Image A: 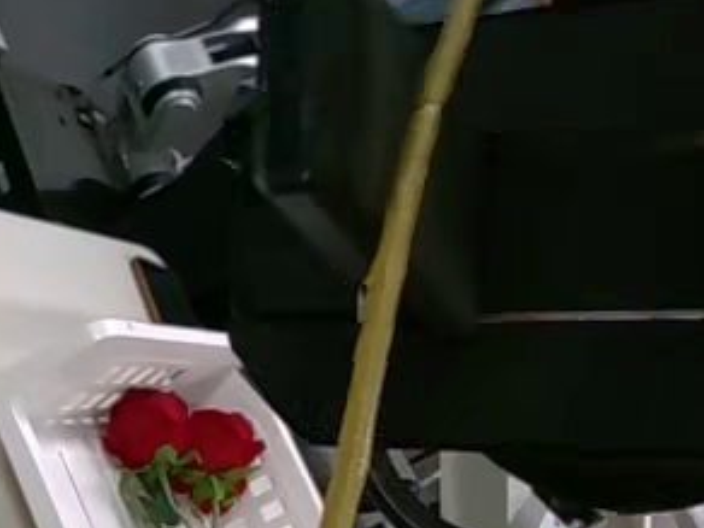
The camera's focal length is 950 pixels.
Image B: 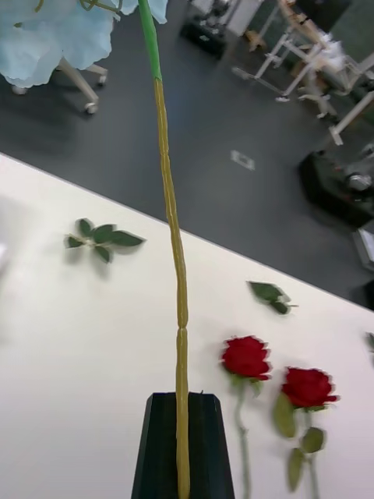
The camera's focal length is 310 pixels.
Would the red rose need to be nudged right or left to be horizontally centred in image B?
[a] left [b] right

[a] left

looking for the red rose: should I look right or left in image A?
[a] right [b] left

[b] left

